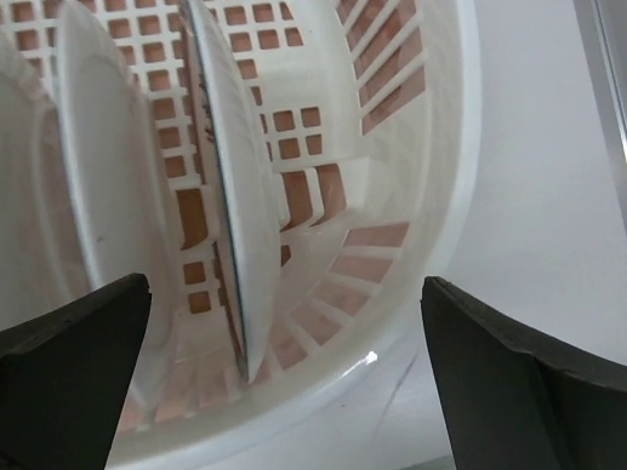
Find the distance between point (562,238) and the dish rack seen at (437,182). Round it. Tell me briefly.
Best guess: 9in.

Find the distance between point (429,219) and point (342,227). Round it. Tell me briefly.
Best guess: 5in.

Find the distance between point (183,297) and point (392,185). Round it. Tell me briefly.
Best guess: 7in.

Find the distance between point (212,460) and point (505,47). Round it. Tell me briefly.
Best guess: 16in.

